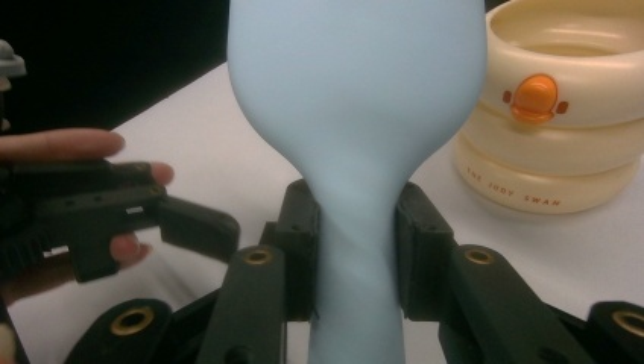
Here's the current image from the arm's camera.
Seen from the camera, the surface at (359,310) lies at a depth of 8.0 cm.
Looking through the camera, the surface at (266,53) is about 8.2 cm away.
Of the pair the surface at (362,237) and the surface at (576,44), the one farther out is the surface at (576,44).
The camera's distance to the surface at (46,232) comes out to 12.9 cm.
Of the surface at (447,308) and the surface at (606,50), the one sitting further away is the surface at (606,50).
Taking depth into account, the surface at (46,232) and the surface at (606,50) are 29.8 cm apart.
